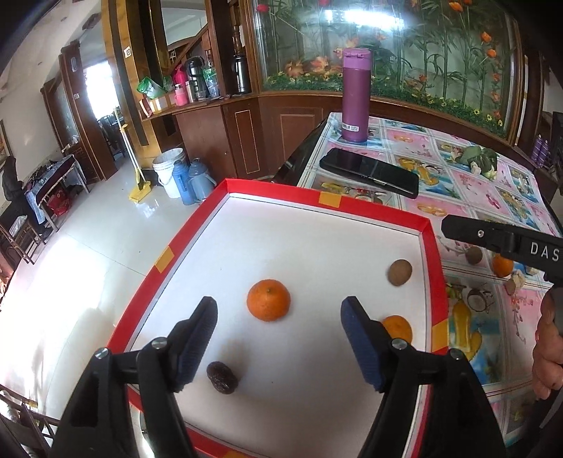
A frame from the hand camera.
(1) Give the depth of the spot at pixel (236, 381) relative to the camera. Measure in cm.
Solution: 13.2
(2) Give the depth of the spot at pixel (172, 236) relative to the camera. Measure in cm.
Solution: 142.0
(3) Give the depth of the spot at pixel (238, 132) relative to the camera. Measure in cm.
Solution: 131.2
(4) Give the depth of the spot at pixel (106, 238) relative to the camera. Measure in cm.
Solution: 151.5
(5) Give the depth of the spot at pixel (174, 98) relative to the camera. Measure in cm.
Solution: 129.1
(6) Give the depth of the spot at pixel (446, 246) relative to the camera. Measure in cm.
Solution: 21.9
